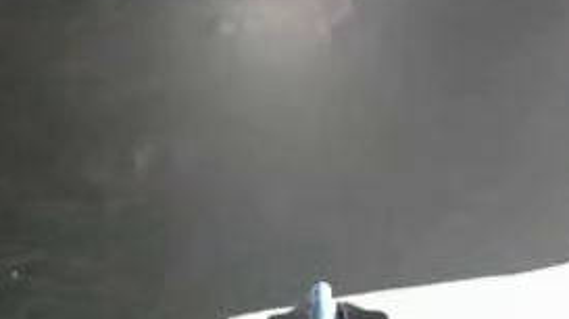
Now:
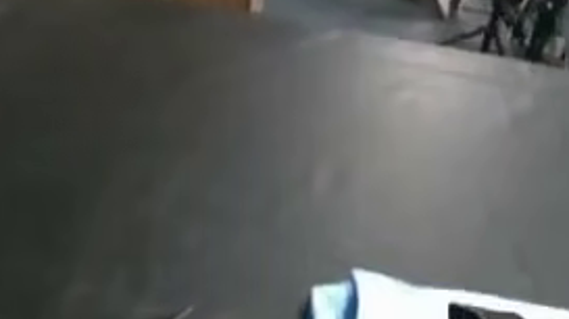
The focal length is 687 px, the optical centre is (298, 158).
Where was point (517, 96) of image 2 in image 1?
[340, 2]
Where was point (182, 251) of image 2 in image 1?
[13, 288]
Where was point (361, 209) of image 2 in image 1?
[197, 180]
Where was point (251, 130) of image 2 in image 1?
[67, 117]
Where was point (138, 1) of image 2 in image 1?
out of view
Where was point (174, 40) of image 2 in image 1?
out of view
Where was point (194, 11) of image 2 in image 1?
out of view
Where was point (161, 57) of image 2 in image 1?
out of view
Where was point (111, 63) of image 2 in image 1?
out of view
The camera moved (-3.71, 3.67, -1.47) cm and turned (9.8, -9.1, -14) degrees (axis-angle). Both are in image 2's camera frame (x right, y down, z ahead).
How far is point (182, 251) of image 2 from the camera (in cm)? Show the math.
In image 1: (13, 288)
Lens distortion: small
Corrected for the turn = (13, 288) rotated by (-9.8, 9.1, 14) degrees = (89, 343)
Parallax in x = 89 − 182 = -93 px
Pixels from centre = 89 − 298 = -209 px
Depth = (focal length × move right − pixels from centre × move ahead) ÷ parallax = (687 × (-3.71) − (-209) × (-1.47)) ÷ (-93) = (-2548.77 − 307.23) ÷ (-93) = -2856 ÷ (-93) = 30.7 cm
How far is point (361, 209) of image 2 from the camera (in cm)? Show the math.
In image 1: (197, 180)
Lens distortion: small
Corrected for the turn = (197, 180) rotated by (-9.8, 9.1, 14) degrees = (288, 285)
Parallax in y = 285 − 209 = 76 px
Pixels from centre = 285 − 158 = 127 px
Depth = (focal length × move down − pixels from centre × move ahead) ÷ parallax = (687 × 3.67 − 127 × (-1.47)) ÷ 76 = (2521.29 − (-186.69)) ÷ 76 = 2707.98 ÷ 76 = 35.6 cm
